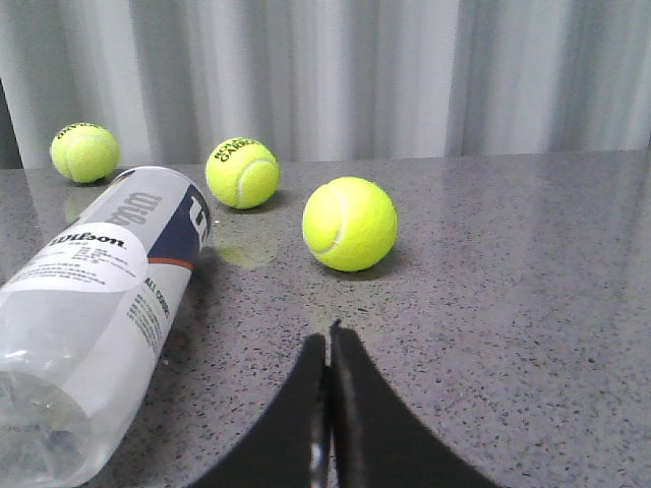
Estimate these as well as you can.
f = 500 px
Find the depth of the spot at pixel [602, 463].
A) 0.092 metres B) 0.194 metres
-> B
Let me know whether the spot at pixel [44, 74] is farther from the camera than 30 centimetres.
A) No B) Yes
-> B
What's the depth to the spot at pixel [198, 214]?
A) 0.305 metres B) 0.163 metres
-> A
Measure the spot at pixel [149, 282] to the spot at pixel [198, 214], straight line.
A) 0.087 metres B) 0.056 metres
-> A
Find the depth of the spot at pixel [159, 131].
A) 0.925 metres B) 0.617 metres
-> B
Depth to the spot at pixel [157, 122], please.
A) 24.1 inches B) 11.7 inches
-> A
